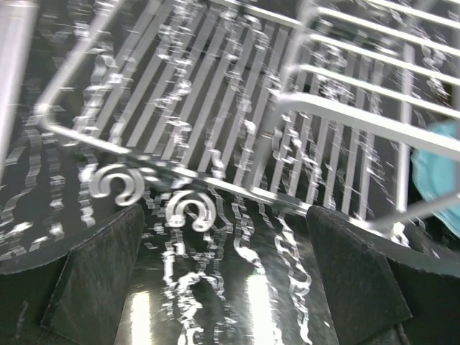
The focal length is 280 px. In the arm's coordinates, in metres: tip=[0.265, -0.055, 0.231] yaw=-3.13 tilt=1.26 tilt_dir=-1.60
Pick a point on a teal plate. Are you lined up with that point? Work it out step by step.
Teal plate: pixel (433, 172)
Spot straight below the gripper: (208, 256)
Gap right in the image ≈ 0.343 m
Gap up in the image ≈ 0.130 m
Image right, in the arm's axes = (cos(yaw), sin(yaw)) = (cos(-3.13), sin(-3.13)) = (-1.000, -0.012)
Image up, in the arm's axes = (-sin(yaw), cos(yaw)) = (0.012, -1.000)
Move = gap right · image right + gap up · image up = 0.343 · (-1.000, -0.012) + 0.130 · (0.012, -1.000) = (-0.341, -0.134) m
New position = tip + move = (0.265, -0.055) + (-0.341, -0.134) = (-0.076, -0.189) m
Length of the move = √((-0.341)² + (-0.134)²) = 0.366 m
Lined up (within 0.02 m)? 0.366 ≥ 0.02, so no
